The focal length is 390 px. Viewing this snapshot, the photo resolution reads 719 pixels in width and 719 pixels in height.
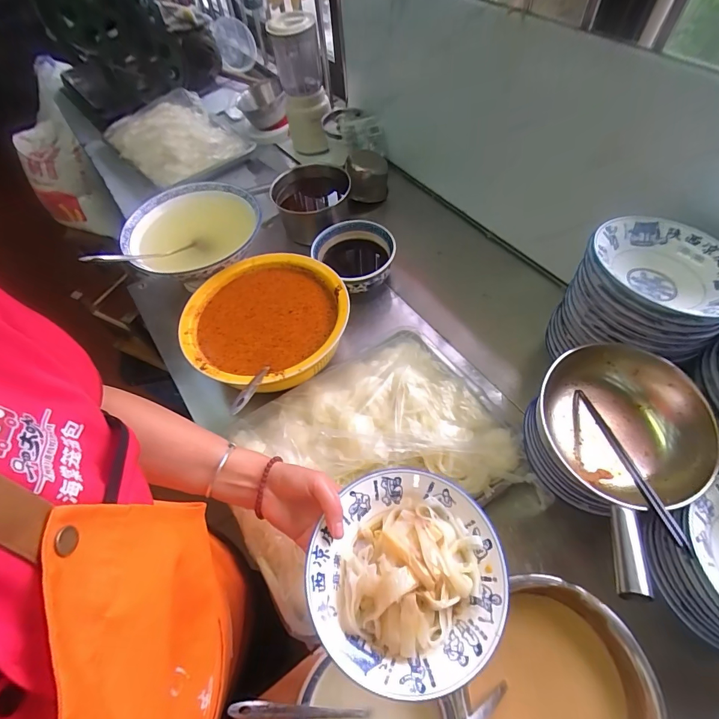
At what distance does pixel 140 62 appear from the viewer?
1249 millimetres

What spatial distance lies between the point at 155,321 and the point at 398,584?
748 mm

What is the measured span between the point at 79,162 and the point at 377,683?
2.03m

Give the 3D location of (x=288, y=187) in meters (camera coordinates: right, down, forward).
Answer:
(-0.171, -0.416, 0.945)

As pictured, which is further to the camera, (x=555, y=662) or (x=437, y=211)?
(x=437, y=211)

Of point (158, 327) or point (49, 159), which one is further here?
point (49, 159)

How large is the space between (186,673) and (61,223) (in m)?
2.13

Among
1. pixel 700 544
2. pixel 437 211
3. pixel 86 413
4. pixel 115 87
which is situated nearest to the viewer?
pixel 86 413

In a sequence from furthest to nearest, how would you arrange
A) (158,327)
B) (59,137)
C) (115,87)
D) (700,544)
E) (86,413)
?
(59,137), (115,87), (158,327), (700,544), (86,413)

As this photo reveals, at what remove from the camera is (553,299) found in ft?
2.61

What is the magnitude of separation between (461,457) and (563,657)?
0.868 feet

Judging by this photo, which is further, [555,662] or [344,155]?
[344,155]

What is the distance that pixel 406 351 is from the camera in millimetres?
707

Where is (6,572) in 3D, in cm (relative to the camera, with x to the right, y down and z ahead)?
(-16.4, 9.9, 18.1)

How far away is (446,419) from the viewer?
1.975ft

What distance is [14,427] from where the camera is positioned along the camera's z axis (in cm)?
21.4

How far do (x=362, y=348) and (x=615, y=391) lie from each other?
1.373 ft

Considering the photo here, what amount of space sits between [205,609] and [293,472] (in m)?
0.15

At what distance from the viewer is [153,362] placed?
123.9 cm

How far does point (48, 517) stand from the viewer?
0.650ft

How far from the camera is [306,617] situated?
510mm

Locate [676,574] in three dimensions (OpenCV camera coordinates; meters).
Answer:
(0.378, 0.256, 0.467)

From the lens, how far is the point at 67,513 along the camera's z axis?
204mm
